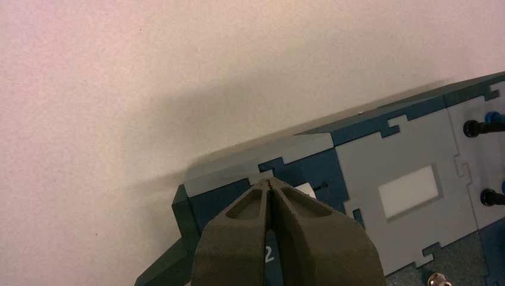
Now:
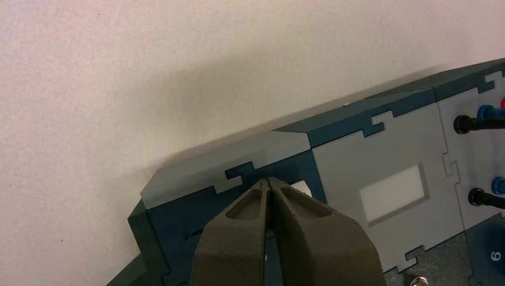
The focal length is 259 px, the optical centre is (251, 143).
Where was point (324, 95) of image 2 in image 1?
[340, 104]
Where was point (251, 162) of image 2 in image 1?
[281, 158]
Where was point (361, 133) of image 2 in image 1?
[379, 134]
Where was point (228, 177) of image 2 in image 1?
[260, 170]
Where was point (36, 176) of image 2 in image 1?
[77, 173]
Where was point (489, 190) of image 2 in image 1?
[500, 190]
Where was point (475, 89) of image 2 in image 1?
[482, 97]
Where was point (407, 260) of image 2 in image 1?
[424, 256]
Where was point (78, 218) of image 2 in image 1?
[112, 214]
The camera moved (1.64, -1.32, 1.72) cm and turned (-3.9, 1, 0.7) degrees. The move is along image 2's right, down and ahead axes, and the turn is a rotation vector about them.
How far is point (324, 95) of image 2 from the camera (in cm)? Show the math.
Match in image 1: (340, 104)
Lens distortion: small
Corrected for the turn = (340, 104) rotated by (3.9, -1, -0.7) degrees = (335, 85)
Parallax in x = 335 - 324 = 11 px
Pixels from centre = 335 - 251 = 84 px
Depth = (focal length * move right - pixels from centre * move ahead) / parallax = (259 * 1.64 - 84 * 1.72) / 11 = (424.76 - 144.48) / 11 = 280.28 / 11 = 25.5 cm
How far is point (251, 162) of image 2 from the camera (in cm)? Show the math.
Match in image 1: (281, 158)
Lens distortion: small
Corrected for the turn = (281, 158) rotated by (3.9, -1, -0.7) degrees = (276, 140)
Parallax in x = 276 - 251 = 25 px
Pixels from centre = 276 - 251 = 25 px
Depth = (focal length * move right - pixels from centre * move ahead) / parallax = (259 * 1.64 - 25 * 1.72) / 25 = (424.76 - 43) / 25 = 381.76 / 25 = 15.3 cm
